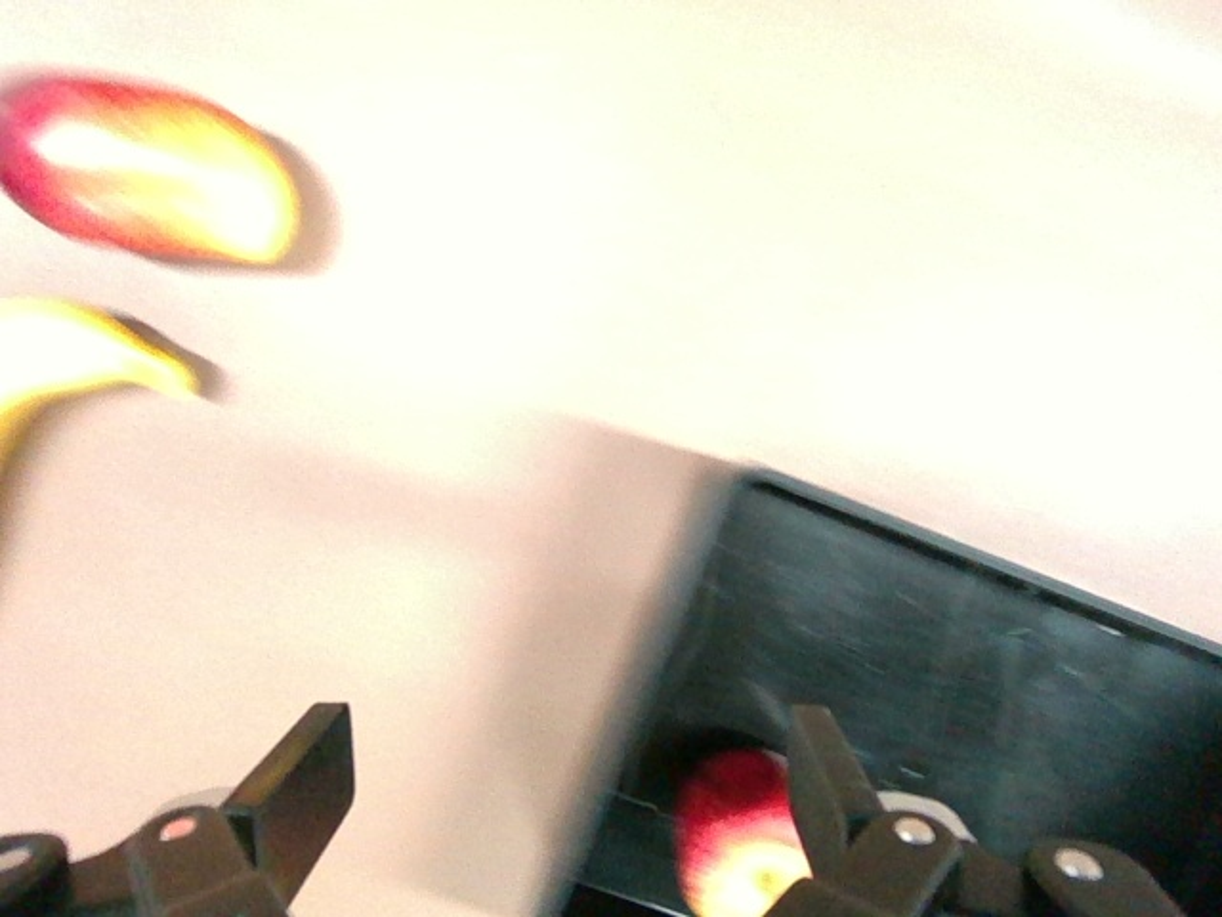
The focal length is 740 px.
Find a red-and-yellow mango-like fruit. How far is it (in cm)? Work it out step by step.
Location: (149, 167)
Opposite edges: (137, 253), (162, 89)
Size in the image = sqrt((162 - 137)**2 + (253 - 89)**2) = 166 px
Physical size ~ 6.4 cm
Distance from the camera = focal length * physical size / size in the image = 740 * 6.4 / 166 = 28.5 cm
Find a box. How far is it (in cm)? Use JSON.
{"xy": [993, 650], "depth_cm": 34.4}
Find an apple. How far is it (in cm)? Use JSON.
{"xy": [736, 835], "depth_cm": 29.1}
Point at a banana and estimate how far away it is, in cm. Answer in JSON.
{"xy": [67, 360], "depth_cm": 31.6}
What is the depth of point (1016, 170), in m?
0.317
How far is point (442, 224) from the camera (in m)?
0.324
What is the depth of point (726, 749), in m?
0.353
